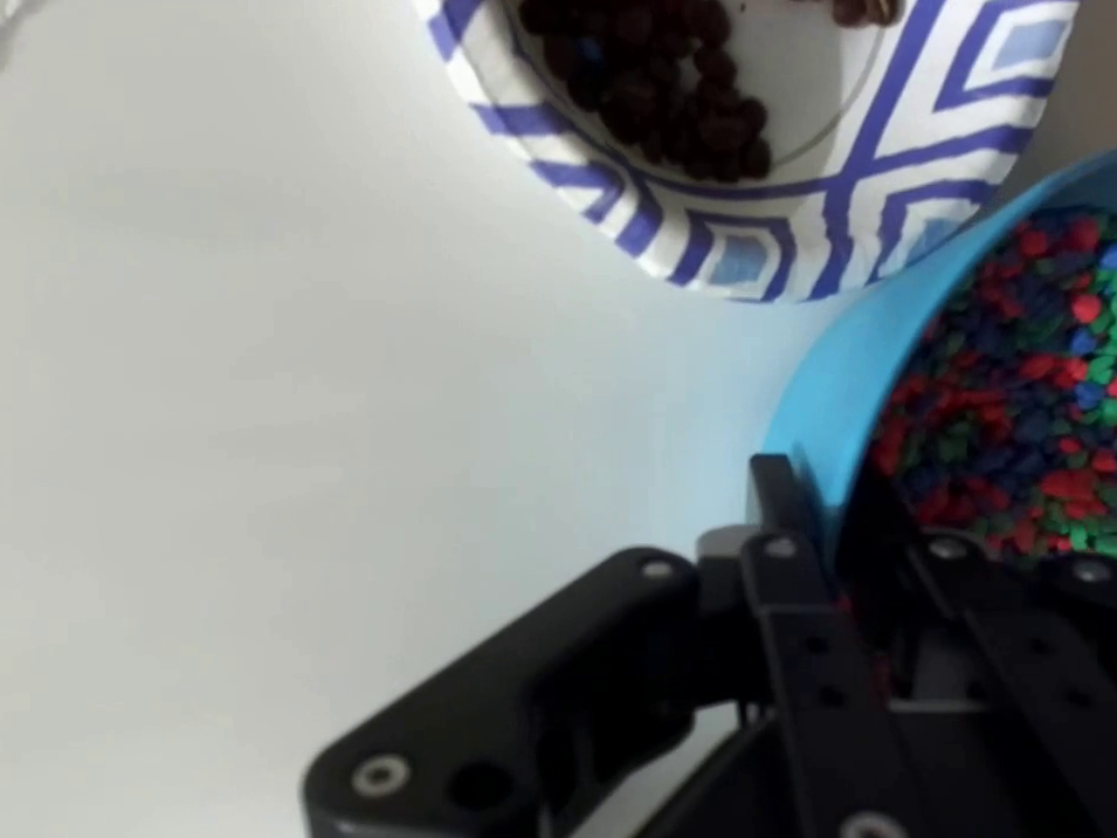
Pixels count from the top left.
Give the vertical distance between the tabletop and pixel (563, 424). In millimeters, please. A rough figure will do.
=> approx. 0 millimetres
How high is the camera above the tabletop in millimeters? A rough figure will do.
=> approx. 176 millimetres
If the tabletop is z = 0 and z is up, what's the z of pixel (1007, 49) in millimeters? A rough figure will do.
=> approx. 49 millimetres
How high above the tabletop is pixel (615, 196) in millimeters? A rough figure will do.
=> approx. 42 millimetres
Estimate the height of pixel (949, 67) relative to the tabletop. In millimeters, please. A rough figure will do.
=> approx. 36 millimetres
